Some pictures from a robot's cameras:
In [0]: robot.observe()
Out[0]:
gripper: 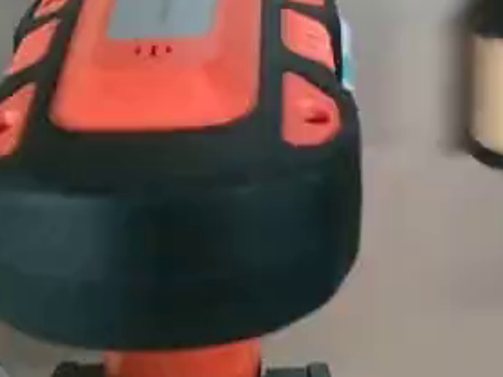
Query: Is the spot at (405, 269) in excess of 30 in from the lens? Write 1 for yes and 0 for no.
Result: 0
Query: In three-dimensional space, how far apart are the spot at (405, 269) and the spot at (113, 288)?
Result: 11.7 in
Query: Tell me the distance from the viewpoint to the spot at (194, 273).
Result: 3.3 in
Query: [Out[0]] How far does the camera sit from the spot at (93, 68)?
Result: 3.9 in
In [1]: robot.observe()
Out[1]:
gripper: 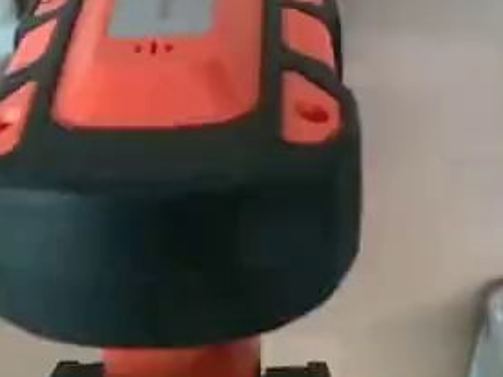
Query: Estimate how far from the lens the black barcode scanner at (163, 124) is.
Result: 3.5 in
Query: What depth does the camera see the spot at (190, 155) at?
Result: 3.4 in
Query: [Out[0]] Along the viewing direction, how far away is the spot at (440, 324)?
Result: 15.0 in
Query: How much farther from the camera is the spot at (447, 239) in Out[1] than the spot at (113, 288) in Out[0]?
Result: 8.8 in
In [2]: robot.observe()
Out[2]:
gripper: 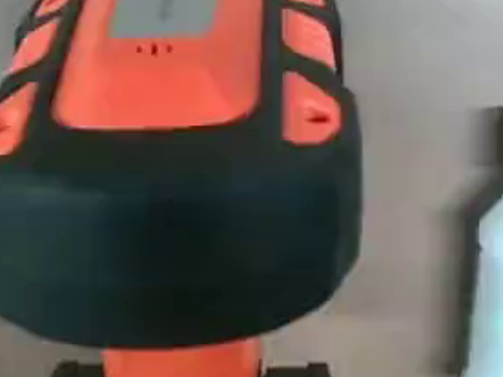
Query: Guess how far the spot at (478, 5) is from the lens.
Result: 8.8 in
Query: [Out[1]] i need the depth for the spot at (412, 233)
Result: 12.1 in
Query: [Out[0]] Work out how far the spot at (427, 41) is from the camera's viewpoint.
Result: 12.5 in
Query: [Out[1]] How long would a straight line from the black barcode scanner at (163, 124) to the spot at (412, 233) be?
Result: 9.2 in
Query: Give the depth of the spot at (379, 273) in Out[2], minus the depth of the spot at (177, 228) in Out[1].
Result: 6.8 in
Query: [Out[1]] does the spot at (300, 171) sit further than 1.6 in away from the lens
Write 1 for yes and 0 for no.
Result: 1
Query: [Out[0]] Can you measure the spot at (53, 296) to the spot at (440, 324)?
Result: 12.8 in
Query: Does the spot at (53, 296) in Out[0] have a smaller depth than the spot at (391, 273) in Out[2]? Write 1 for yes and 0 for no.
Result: 1
